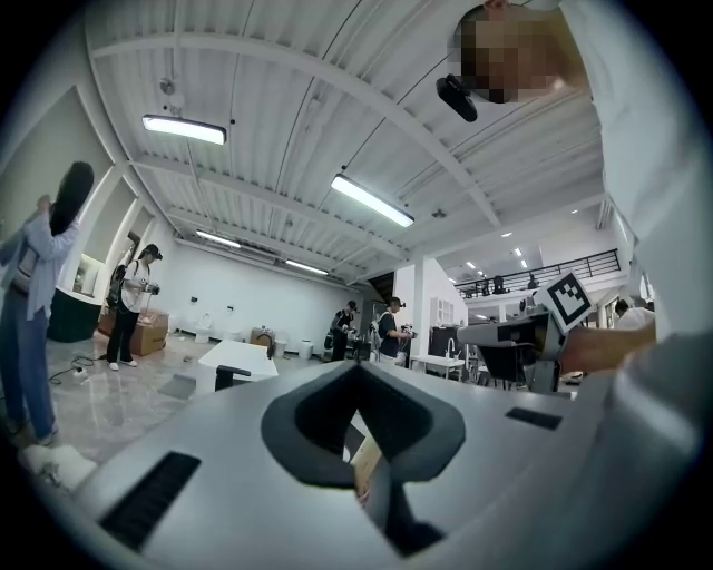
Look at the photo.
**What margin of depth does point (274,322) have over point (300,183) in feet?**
My estimate is 6.9 feet.

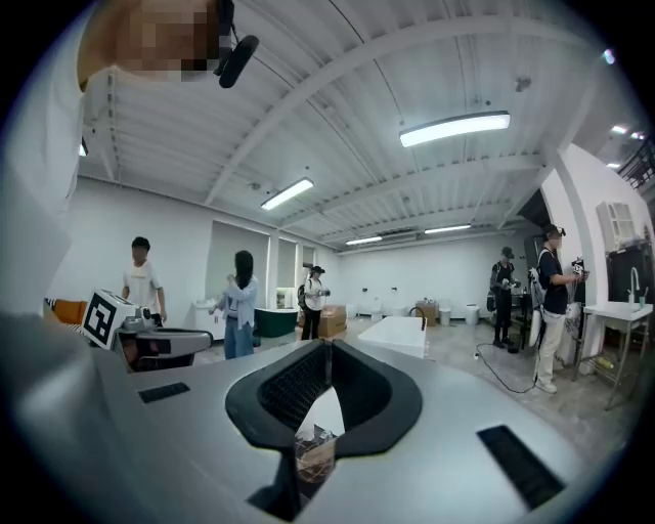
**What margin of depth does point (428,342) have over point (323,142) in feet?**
My estimate is 2.9 feet.

